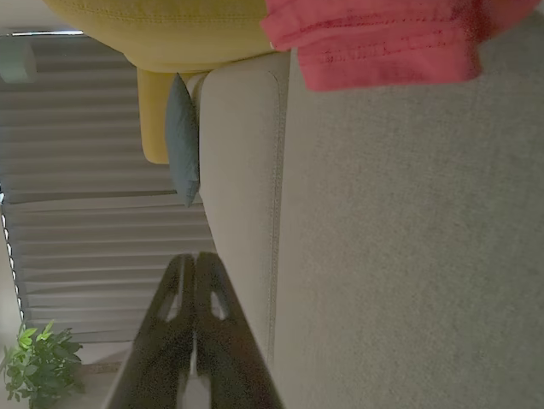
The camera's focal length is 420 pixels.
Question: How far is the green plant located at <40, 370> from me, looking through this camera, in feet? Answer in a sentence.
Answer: Its depth is about 10.1 feet.

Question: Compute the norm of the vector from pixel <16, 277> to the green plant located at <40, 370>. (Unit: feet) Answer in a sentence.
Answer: It's about 3.7 feet.

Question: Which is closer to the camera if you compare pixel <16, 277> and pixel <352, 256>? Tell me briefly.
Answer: Should be pixel <352, 256>.

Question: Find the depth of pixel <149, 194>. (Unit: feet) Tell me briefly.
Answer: 12.6 feet.

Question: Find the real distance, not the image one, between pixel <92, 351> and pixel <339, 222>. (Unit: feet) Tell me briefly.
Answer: ~14.9 feet

